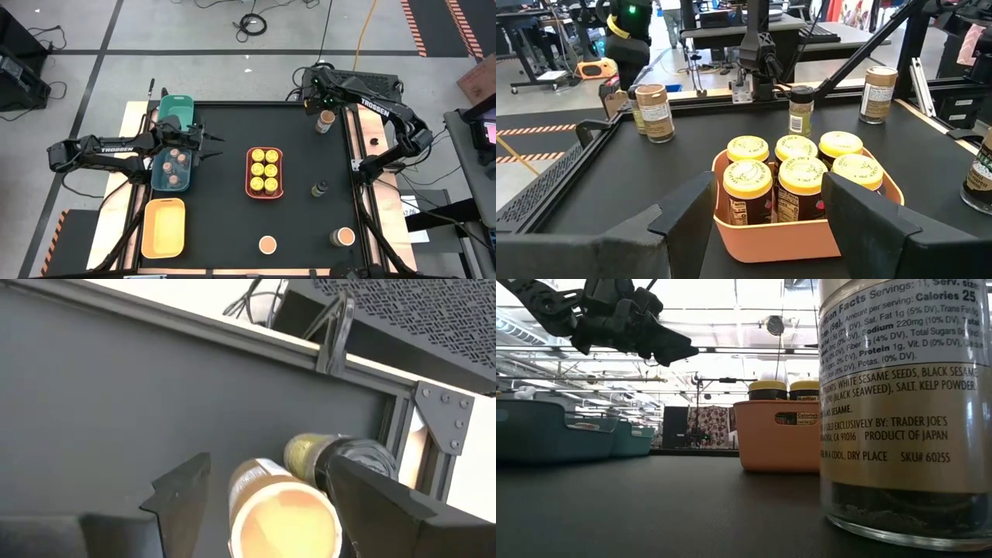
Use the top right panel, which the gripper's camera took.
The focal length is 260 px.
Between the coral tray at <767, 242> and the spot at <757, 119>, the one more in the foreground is the coral tray at <767, 242>.
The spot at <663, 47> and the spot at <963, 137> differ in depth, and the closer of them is the spot at <963, 137>.
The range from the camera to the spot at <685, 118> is 0.633 m.
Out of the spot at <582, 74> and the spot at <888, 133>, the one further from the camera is the spot at <582, 74>.
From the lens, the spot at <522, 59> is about 3.386 m away.
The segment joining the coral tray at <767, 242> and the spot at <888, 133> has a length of 0.401 m.
